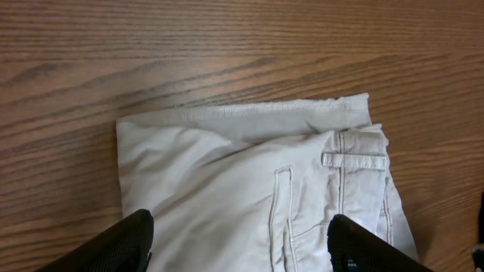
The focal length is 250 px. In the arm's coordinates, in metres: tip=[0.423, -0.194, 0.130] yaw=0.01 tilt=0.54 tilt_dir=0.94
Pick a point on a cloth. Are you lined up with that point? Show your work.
Cloth: at (244, 173)
Spot straight below the gripper: (192, 170)
Gap right in the image ≈ 0.045 m
Gap up in the image ≈ -0.003 m
Image right, in the arm's axes = (cos(yaw), sin(yaw)) = (cos(0.01), sin(0.01)) = (1.000, 0.010)
Image up, in the arm's axes = (-sin(yaw), cos(yaw)) = (-0.010, 1.000)
Move = gap right * image right + gap up * image up = 0.045 * (1.000, 0.010) + (-0.003) * (-0.010, 1.000) = (0.045, -0.003) m
Goal = tip + move = (0.423, -0.194) + (0.045, -0.003) = (0.468, -0.197) m
Distance to move = sqrt(0.045^2 + (-0.003)^2) = 0.045 m
Lined up (within 0.02 m)? 0.045 >= 0.02, so no
